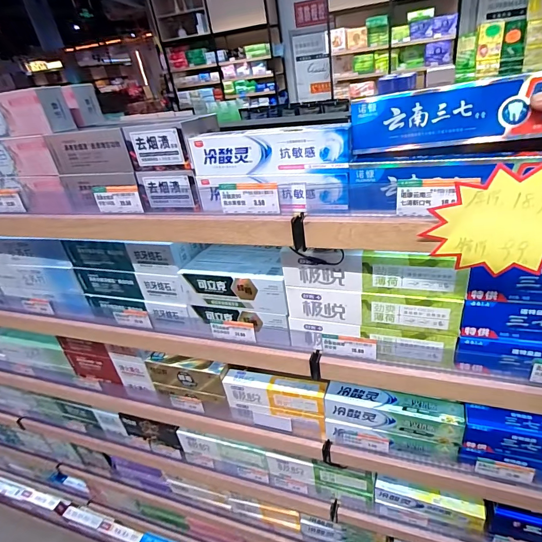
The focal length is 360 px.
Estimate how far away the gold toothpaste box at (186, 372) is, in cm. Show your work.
Edges: (144, 362), (226, 371)
True span ~ 16.6 cm
Span in the image = sqrt((226 - 144)**2 + (371 - 362)**2) = 82 px
Distance = focal length * true span / span in the image = 360 * 16.6 / 82 = 72.9 cm
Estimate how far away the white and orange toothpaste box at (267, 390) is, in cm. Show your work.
Edges: (223, 387), (324, 398)
True span ~ 19.0 cm
Span in the image = sqrt((324 - 223)**2 + (398 - 387)**2) = 102 px
Distance = focal length * true span / span in the image = 360 * 19.0 / 102 = 67.1 cm
